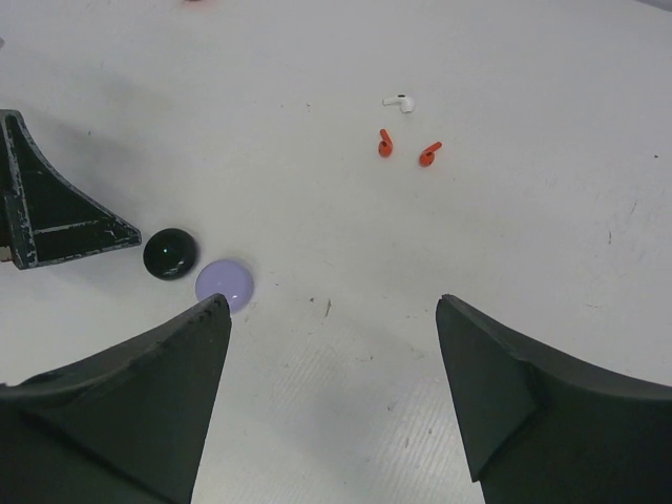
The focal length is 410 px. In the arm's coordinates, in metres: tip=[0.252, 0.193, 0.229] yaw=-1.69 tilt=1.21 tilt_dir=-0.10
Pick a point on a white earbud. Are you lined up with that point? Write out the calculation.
White earbud: pixel (406, 104)
Spot straight below the gripper: (349, 356)
Error right in the image ~ 0.061 m
Error up in the image ~ 0.248 m
Image right, in the arm's axes = (cos(yaw), sin(yaw)) = (cos(-1.69), sin(-1.69)) = (-0.119, -0.993)
Image up, in the arm's axes = (-sin(yaw), cos(yaw)) = (0.993, -0.119)
Move = error right * image right + error up * image up = 0.061 * (-0.119, -0.993) + 0.248 * (0.993, -0.119) = (0.239, -0.090) m
Target = tip + move = (0.252, 0.193) + (0.239, -0.090) = (0.491, 0.103) m
Length of the move = sqrt(0.239**2 + (-0.090)**2) = 0.255 m
Lined up (within 0.02 m)? 0.255 >= 0.02, so no
